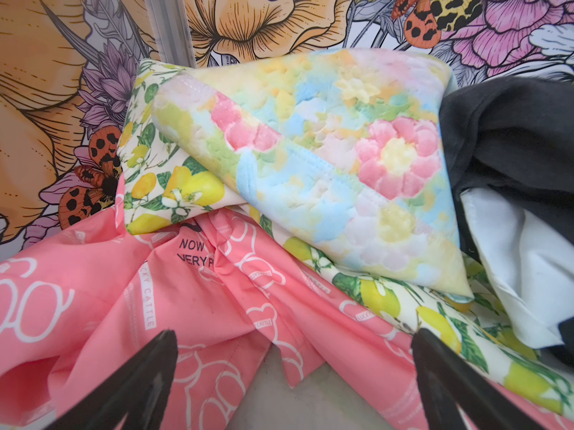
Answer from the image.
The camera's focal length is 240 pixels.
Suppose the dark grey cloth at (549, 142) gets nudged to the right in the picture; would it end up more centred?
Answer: no
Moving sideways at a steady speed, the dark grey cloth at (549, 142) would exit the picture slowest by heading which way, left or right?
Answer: left
